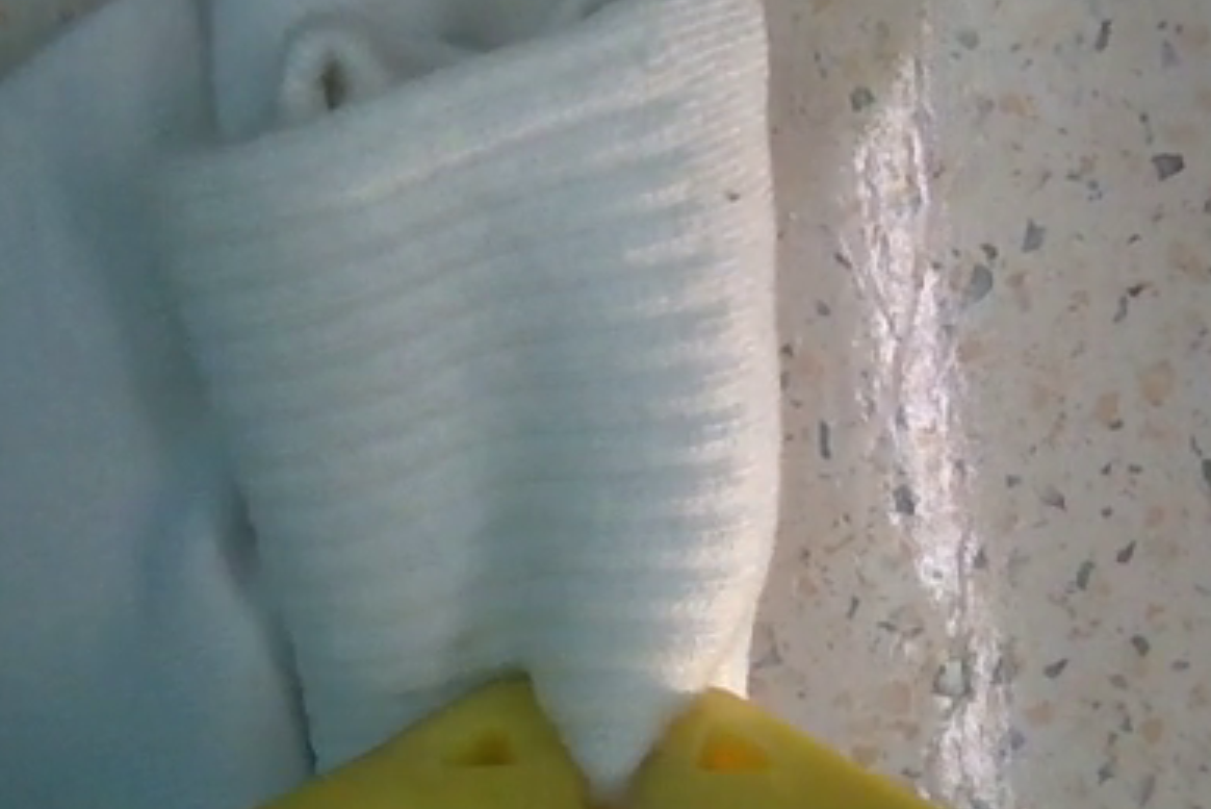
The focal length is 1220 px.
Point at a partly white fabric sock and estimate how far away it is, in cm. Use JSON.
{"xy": [475, 292], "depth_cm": 8.2}
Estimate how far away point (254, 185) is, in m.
0.080
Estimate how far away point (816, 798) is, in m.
0.073
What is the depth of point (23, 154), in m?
0.100
